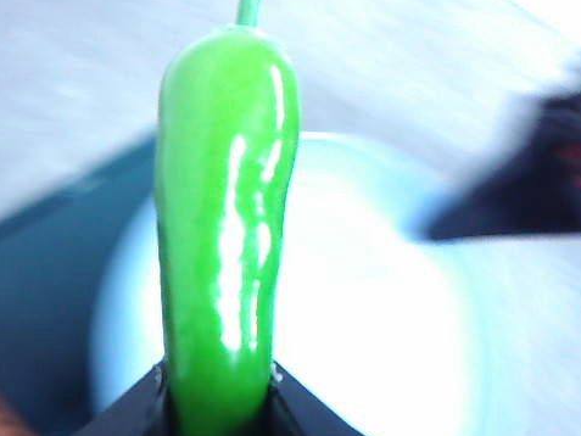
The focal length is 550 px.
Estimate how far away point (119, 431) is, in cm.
9.5
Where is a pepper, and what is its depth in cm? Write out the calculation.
Location: (229, 94)
Endpoints: (160, 264), (278, 268)
Size in the image = √((278 − 160)² + (268 − 264)²) = 118 px
Actual size ≈ 2.3 cm
Depth = focal length × actual size ÷ size in the image = 550 × 2.3 ÷ 118 = 10.7 cm
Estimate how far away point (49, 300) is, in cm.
37.0
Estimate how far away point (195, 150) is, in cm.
10.1
